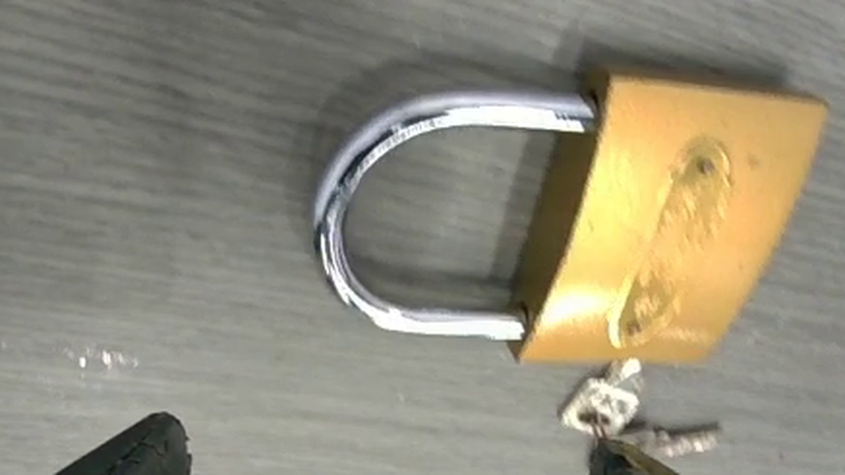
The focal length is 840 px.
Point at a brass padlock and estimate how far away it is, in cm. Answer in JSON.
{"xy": [668, 195], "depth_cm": 16.5}
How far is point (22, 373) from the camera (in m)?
0.174
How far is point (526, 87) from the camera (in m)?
0.162
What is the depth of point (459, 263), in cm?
18.4
